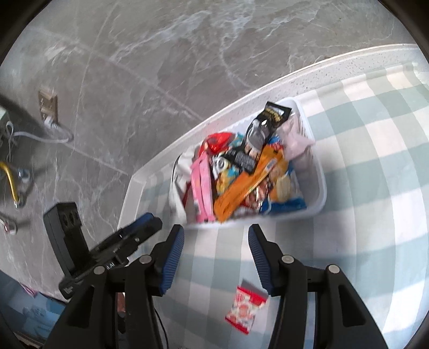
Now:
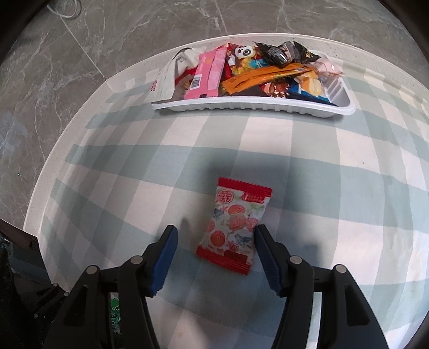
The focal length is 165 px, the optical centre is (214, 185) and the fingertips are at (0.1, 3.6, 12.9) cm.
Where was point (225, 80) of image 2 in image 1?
[216, 201]
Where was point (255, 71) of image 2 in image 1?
[233, 187]
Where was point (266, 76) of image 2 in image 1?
[241, 195]
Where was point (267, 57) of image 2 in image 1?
[237, 166]
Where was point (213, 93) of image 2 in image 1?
[211, 217]
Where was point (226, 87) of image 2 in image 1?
[218, 214]
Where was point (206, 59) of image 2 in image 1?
[195, 181]
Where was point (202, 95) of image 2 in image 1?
[205, 220]
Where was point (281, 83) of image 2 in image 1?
[257, 190]
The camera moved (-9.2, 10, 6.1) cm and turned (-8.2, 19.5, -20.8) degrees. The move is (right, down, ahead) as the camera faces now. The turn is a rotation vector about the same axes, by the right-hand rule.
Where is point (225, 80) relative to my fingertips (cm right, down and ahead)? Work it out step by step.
In image 1: (216, 201)
Lens distortion: too large to triangulate
Depth by eye ≈ 18.2 cm
Right of the camera ≈ 1.4 cm
Down from the camera ≈ -13.6 cm
From the fingertips = (right, down, depth) - fingertips = (1.4, -13.6, 18.2) - (0.1, 3.6, 12.9) = (1.3, -17.2, 5.3) cm
Is that point where the fingertips would close? no
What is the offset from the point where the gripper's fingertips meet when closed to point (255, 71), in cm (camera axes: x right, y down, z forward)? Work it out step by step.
In image 1: (233, 187)
Lens distortion: too large to triangulate
Depth by eye ≈ 15.2 cm
Right of the camera ≈ 4.7 cm
Down from the camera ≈ -13.1 cm
From the fingertips = (right, down, depth) - fingertips = (4.7, -13.1, 15.2) - (0.1, 3.6, 12.9) = (4.6, -16.7, 2.3) cm
Is that point where the fingertips would close? no
